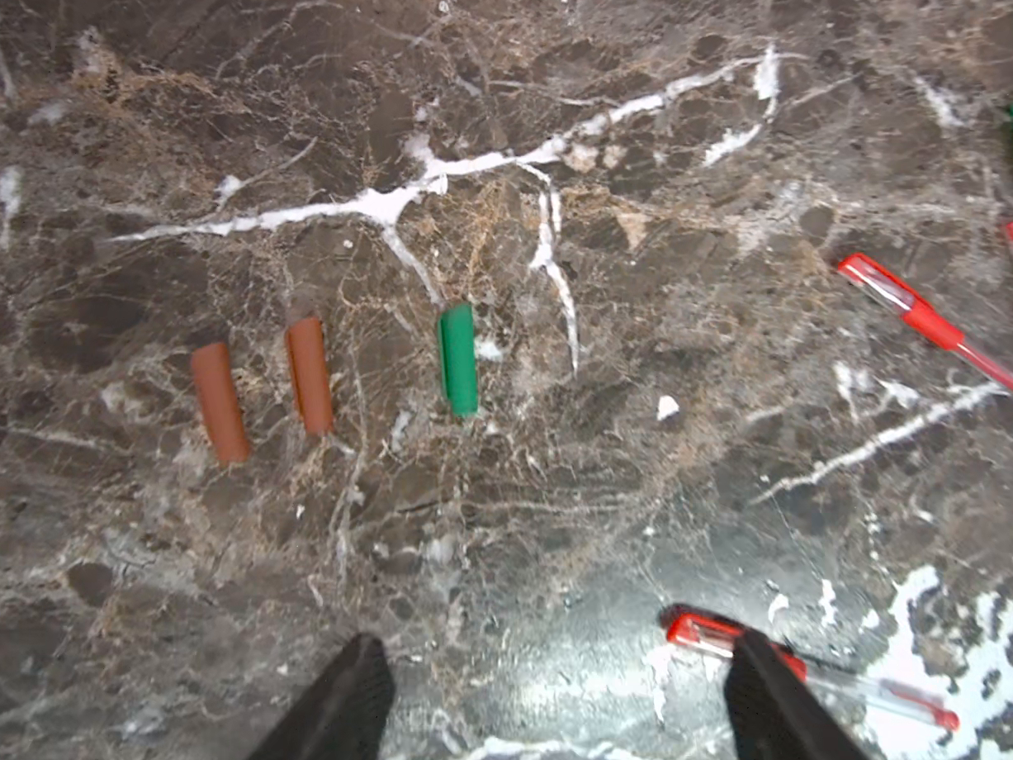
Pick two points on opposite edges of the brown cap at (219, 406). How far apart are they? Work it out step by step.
True size: about 4.3 cm
Opposite edges: (205, 345), (232, 462)
Apparent size = sqrt((232 - 205)^2 + (462 - 345)^2) = 120 px
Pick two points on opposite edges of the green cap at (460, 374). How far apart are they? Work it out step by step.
True size: about 4.3 cm
Opposite edges: (455, 305), (464, 418)
Apparent size = sqrt((464 - 455)^2 + (418 - 305)^2) = 113 px
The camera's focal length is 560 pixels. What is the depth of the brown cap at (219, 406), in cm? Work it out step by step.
Distance = focal length * true size / apparent size = 560 * 4.3 / 120 = 20.1 cm
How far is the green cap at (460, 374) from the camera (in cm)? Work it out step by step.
Distance = focal length * true size / apparent size = 560 * 4.3 / 113 = 21.3 cm
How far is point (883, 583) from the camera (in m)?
0.261
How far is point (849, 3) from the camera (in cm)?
24.8
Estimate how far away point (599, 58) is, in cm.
23.4
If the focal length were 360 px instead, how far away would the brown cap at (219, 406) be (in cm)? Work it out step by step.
Distance = focal length * true size / apparent size = 360 * 4.3 / 120 = 12.9 cm
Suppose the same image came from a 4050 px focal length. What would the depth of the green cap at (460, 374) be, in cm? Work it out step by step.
Distance = focal length * true size / apparent size = 4050 * 4.3 / 113 = 154.1 cm
